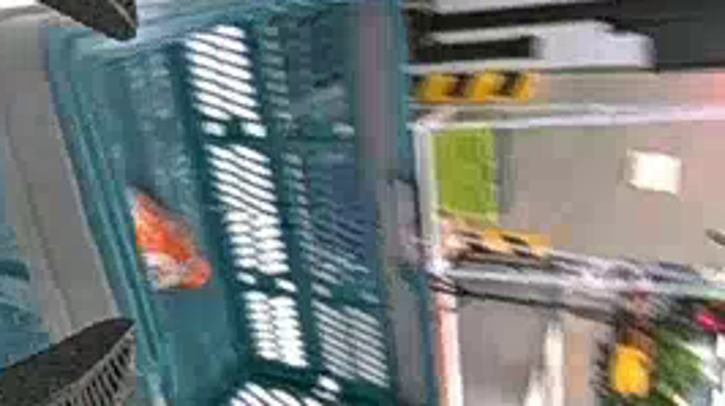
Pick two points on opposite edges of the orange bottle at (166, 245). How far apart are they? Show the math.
Actual size ≈ 10.5 cm
Edges: (139, 191), (188, 288)
Size in the image = sqrt((188 - 139)^2 + (288 - 191)^2) = 109 px
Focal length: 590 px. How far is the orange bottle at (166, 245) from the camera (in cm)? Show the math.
Depth = focal length * actual size / size in the image = 590 * 10.5 / 109 = 56.8 cm
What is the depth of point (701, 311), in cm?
522.5
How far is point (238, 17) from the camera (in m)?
0.308
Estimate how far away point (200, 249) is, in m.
0.626
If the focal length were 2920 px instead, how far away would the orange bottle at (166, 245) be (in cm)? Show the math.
Depth = focal length * actual size / size in the image = 2920 * 10.5 / 109 = 281.3 cm
